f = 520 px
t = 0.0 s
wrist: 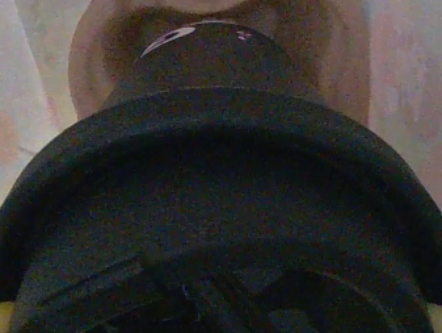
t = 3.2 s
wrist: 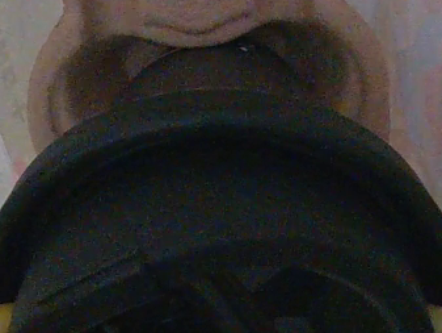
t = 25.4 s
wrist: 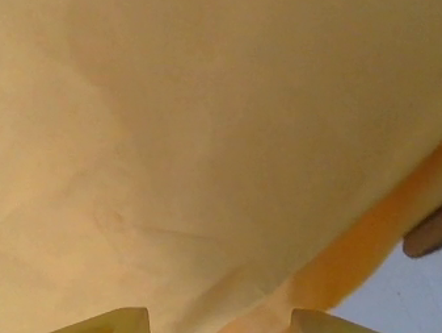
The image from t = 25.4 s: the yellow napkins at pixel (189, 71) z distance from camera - 3.7 inches
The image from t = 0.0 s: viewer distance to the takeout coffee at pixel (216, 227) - 2.7 inches
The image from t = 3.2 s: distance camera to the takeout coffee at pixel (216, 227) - 2.6 inches
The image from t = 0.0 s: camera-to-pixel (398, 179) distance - 3.2 inches
